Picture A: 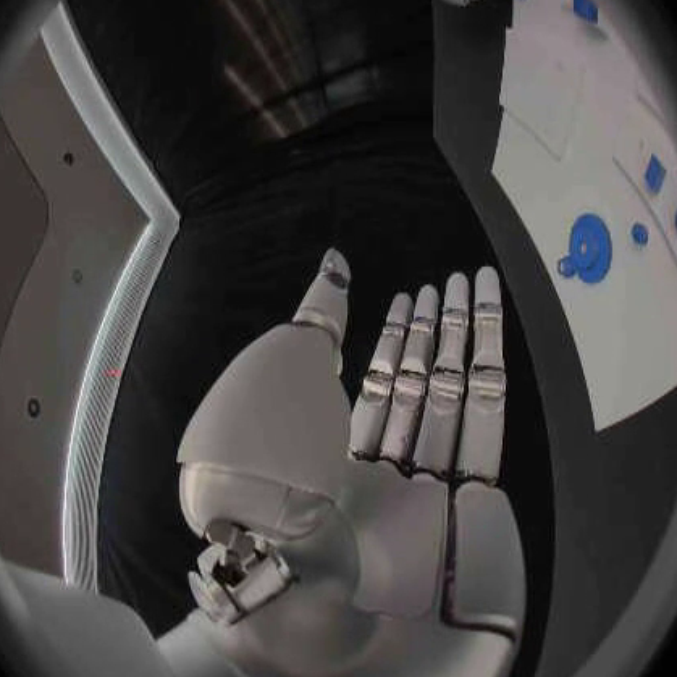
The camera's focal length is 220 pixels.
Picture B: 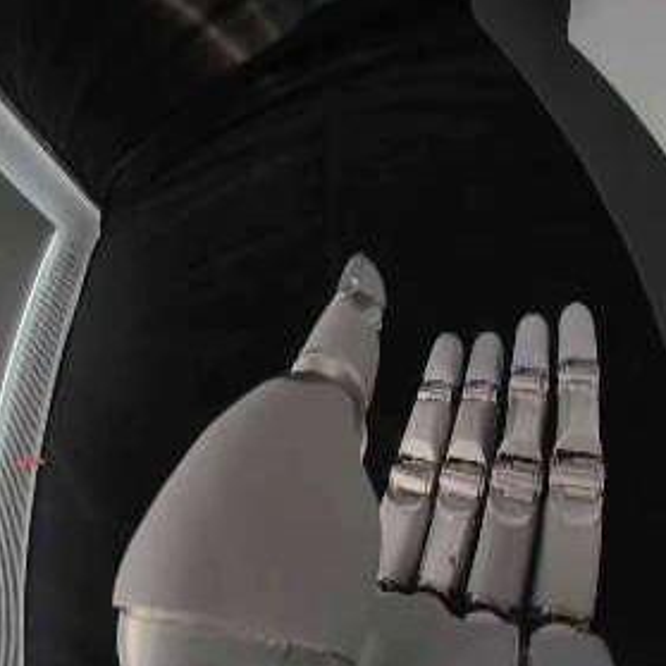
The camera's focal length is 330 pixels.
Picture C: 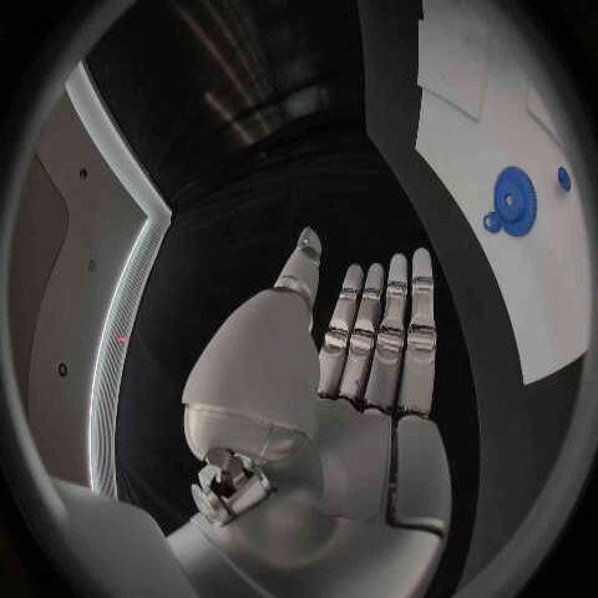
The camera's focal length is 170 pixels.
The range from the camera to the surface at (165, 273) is 1016 millimeters.
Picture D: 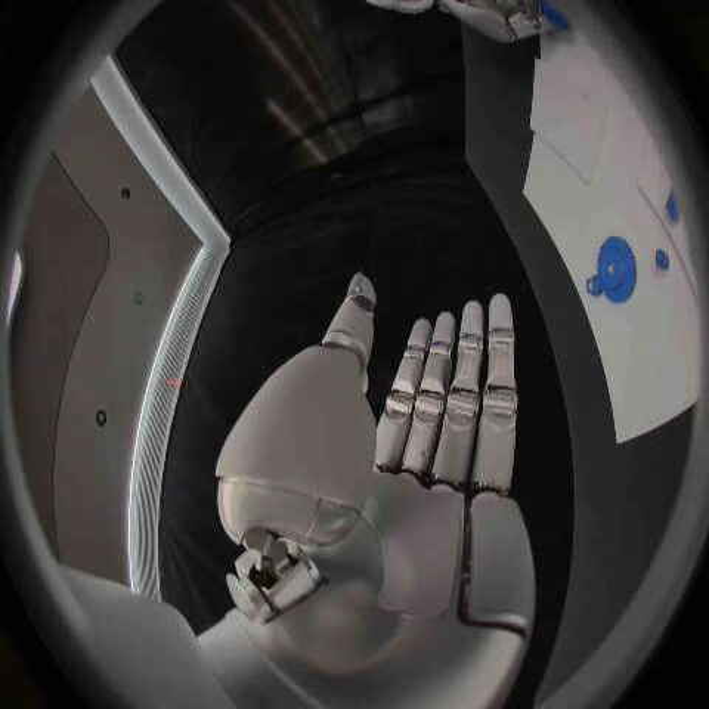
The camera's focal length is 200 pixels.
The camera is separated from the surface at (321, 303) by 852 millimeters.
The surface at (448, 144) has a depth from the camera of 777 millimeters.
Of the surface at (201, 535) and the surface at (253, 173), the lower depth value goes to the surface at (201, 535).
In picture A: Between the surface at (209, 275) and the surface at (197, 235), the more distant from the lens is the surface at (197, 235).
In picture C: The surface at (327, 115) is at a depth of 797 millimeters.
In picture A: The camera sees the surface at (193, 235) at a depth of 1230 millimeters.
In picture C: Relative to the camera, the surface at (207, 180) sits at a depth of 1192 millimeters.
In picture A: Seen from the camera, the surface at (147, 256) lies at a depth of 1141 millimeters.
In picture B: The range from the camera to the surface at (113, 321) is 1069 millimeters.
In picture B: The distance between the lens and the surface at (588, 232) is 559 millimeters.
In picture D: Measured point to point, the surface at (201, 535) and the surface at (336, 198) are 1669 millimeters apart.
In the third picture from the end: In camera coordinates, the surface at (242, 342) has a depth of 775 millimeters.
